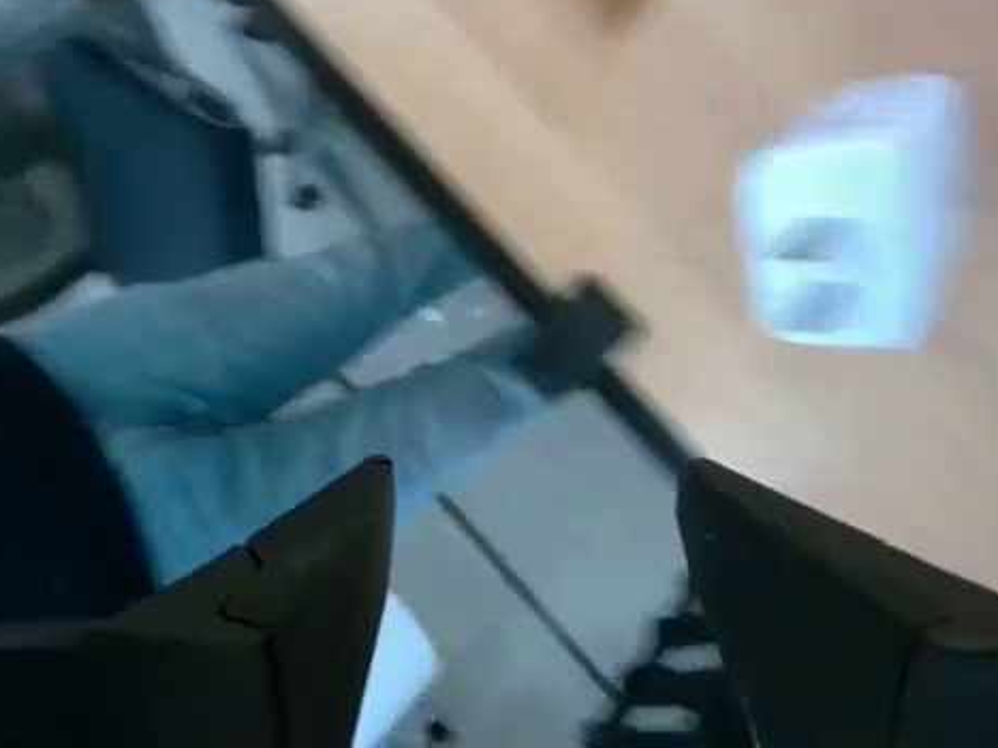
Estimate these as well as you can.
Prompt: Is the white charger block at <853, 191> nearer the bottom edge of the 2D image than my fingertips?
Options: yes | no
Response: no

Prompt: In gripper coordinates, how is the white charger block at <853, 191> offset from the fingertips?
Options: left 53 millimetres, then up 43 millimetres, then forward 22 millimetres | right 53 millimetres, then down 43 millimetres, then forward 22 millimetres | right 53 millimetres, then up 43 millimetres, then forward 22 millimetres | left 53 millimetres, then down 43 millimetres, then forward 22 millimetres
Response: right 53 millimetres, then up 43 millimetres, then forward 22 millimetres

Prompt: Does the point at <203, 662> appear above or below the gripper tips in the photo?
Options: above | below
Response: below

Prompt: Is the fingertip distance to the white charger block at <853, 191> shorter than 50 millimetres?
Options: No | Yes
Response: No

